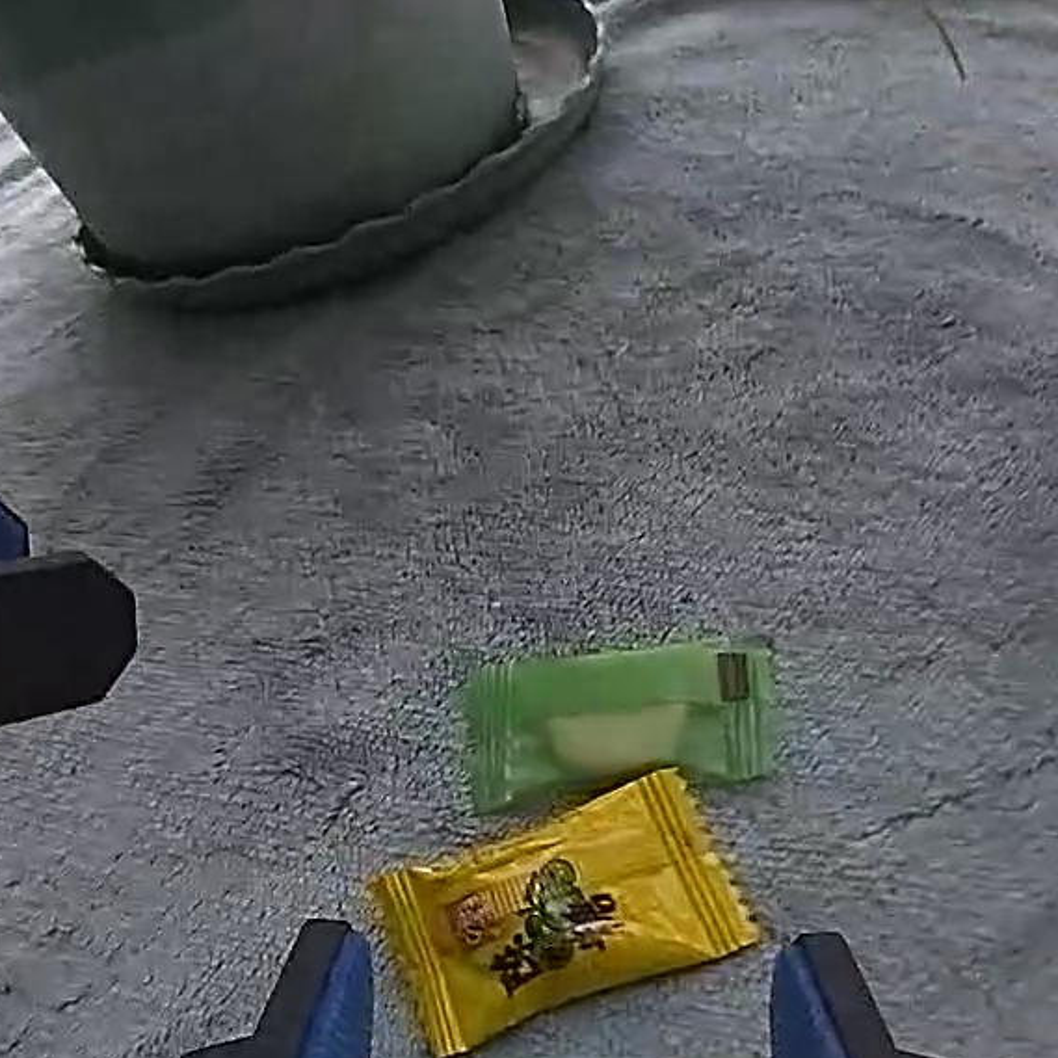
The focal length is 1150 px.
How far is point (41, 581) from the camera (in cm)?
12.1
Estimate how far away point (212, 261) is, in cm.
25.0
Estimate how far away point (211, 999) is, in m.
0.164
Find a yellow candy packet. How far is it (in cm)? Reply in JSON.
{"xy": [564, 917], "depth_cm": 14.9}
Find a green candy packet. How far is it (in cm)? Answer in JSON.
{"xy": [620, 722], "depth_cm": 16.9}
